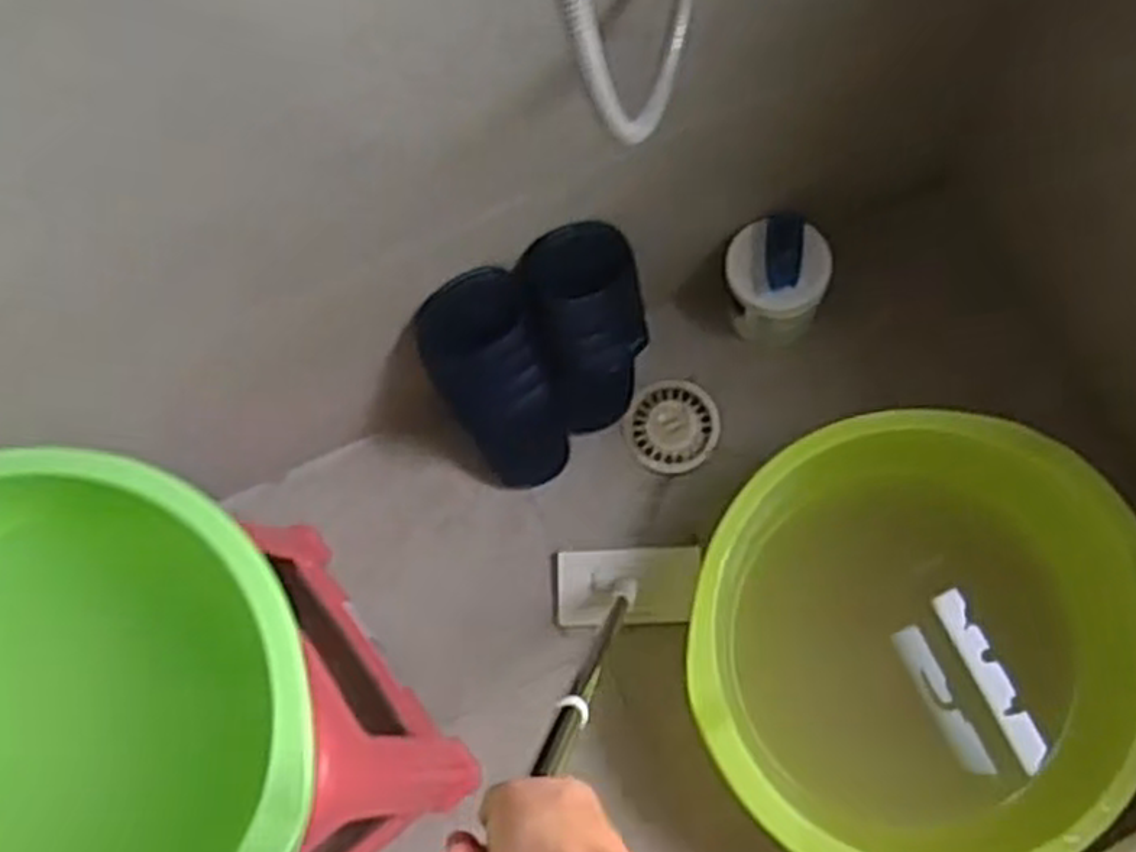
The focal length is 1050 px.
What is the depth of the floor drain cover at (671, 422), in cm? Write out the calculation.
Edges: (622, 426), (721, 426)
True size parallel to the image plane ≈ 12.1 cm
Size in pixels = 721 - 622 = 99 px
Depth = focal length × true size / size in pixels = 1050 × 12.1 / 99 = 128.3 cm
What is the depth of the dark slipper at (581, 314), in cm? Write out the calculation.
Edges: (558, 226), (620, 418)
True size parallel to the image plane ≈ 21.5 cm
Size in pixels = √((620 - 558)² + (418 - 226)²) = 202 px
Depth = focal length × true size / size in pixels = 1050 × 21.5 / 202 = 111.8 cm
